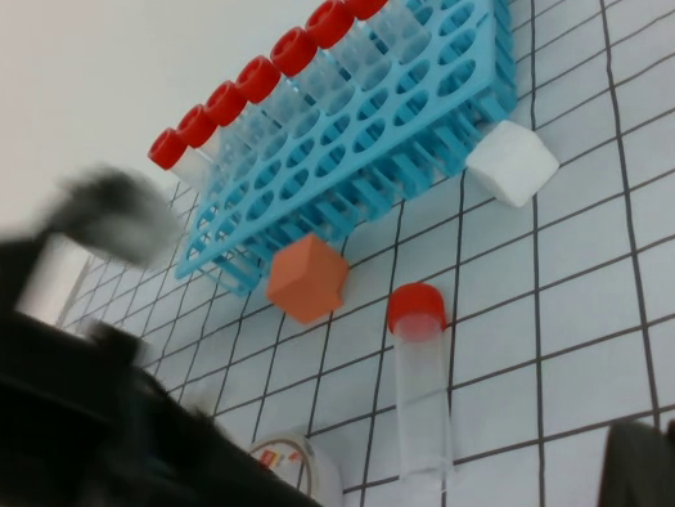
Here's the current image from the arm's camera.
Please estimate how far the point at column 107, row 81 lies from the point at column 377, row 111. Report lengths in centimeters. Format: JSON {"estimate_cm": 37.9}
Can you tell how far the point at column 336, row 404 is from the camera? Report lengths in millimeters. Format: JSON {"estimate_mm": 410}
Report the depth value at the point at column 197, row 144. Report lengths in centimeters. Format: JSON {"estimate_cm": 55.5}
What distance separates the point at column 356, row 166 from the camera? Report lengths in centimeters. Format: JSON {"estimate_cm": 45.2}
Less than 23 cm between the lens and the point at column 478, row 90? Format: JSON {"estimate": false}
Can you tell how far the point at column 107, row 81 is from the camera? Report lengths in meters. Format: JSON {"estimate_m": 0.750}
